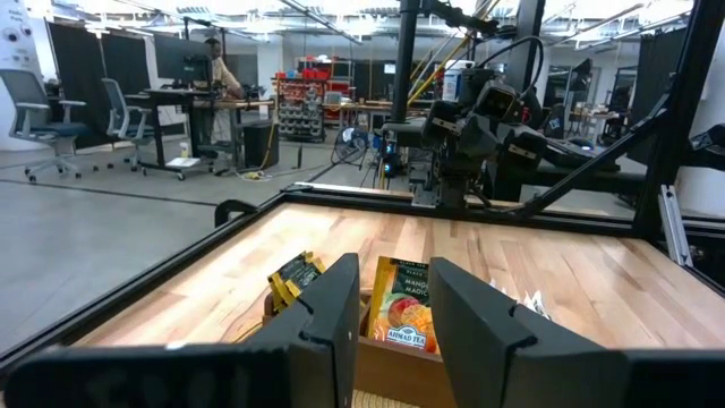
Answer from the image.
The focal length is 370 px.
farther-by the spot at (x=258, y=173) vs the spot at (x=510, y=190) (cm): 286.1
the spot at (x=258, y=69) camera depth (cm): 467.1
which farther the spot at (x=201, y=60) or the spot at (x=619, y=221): spot at (x=201, y=60)
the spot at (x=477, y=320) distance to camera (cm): 7.4
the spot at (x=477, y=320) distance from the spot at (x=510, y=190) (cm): 84.1
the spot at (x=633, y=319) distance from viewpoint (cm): 42.7
